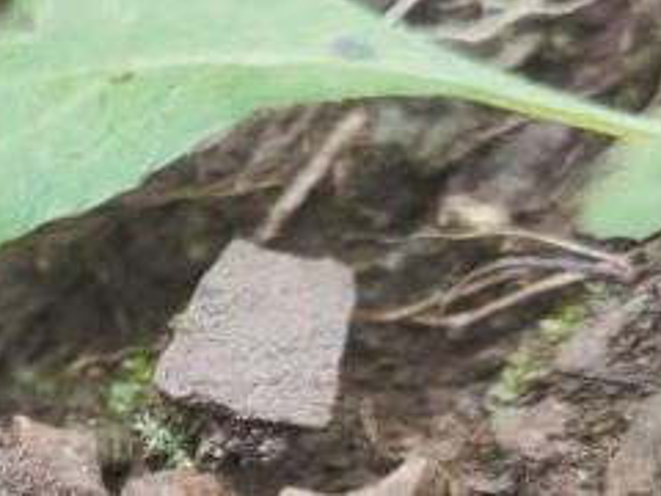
distance the flat rock at (263, 337) and the spot at (532, 37)
Measure in cm. -> 4.3
What's the depth to the flat rock at (263, 337) in cm? -> 28.0
i need the depth for the spot at (263, 221)
Measure in cm. -> 29.4
How far does the camera sit from the spot at (532, 37) in cm? -> 29.4
How far is the spot at (205, 354) from where the picture was taken in cm? -> 28.1
depth from camera for the spot at (42, 282)
Measure in cm. -> 29.6
